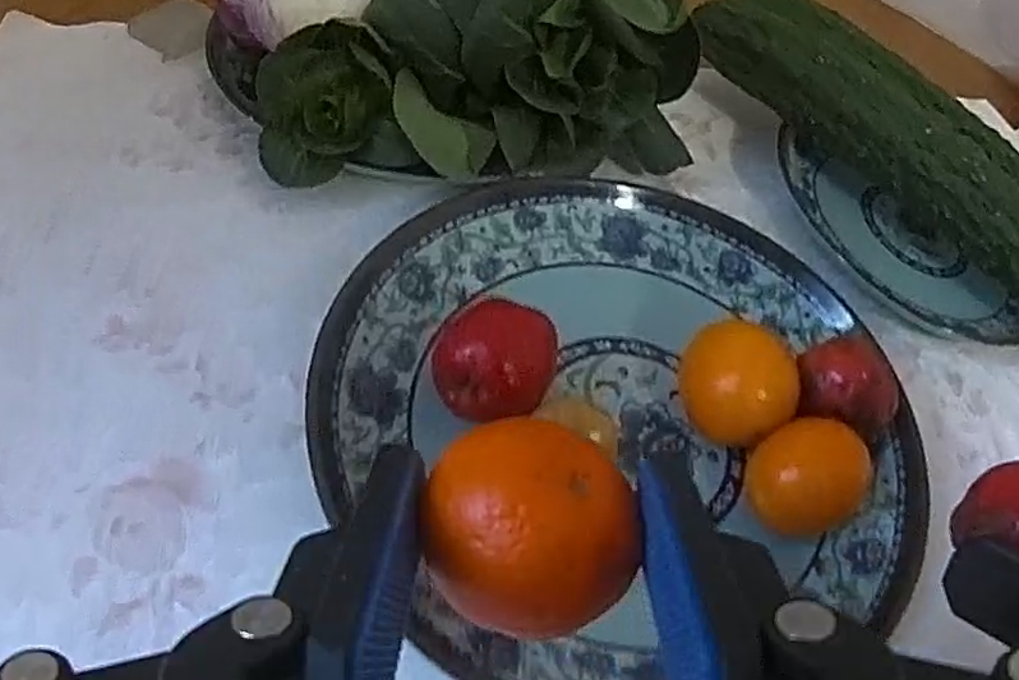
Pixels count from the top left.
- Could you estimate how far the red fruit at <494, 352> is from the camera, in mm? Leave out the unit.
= 189
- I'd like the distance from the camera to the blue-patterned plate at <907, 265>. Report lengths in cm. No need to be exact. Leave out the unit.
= 29
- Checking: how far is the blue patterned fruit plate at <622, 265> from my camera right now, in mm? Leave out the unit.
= 255
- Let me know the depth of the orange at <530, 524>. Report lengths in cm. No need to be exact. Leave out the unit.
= 10
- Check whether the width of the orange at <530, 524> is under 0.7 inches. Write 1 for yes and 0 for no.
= 0
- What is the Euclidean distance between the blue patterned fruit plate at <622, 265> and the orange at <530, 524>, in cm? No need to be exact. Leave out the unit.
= 16
